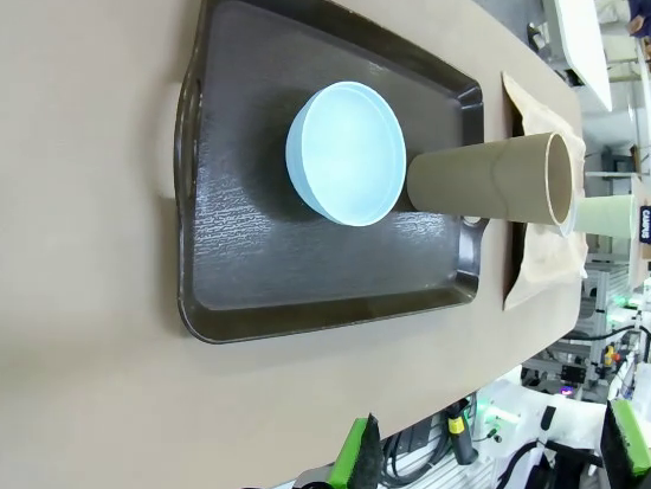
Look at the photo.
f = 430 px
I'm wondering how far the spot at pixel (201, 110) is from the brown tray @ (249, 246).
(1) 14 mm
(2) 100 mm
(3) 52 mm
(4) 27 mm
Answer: 2
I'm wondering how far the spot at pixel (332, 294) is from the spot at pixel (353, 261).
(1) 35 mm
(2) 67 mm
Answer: 1
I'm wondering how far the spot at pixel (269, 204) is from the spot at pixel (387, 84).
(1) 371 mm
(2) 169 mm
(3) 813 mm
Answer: 2
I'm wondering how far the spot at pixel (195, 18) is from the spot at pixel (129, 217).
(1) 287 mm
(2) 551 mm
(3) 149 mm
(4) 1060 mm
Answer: 3
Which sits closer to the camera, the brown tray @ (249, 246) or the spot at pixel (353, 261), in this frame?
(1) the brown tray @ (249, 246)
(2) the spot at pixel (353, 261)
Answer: 1
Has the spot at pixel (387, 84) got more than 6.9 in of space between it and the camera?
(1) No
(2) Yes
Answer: 2
